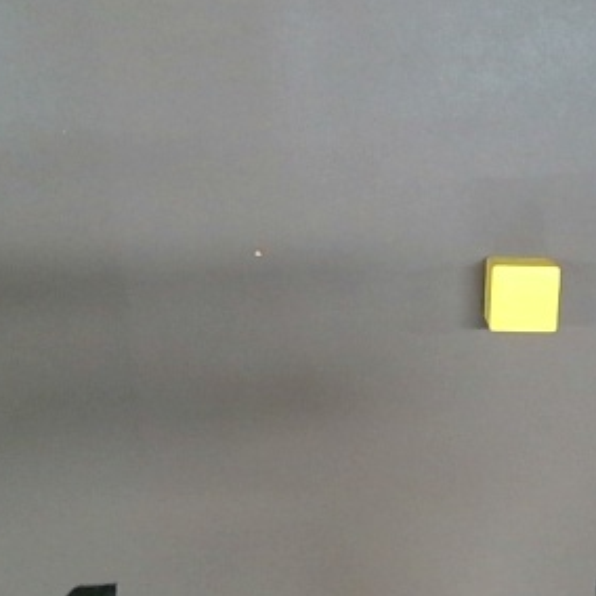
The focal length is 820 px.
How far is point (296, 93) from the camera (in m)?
0.61
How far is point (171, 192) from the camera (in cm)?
62.8
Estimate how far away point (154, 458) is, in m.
0.67
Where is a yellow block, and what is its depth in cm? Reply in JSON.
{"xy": [521, 282], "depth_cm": 59.2}
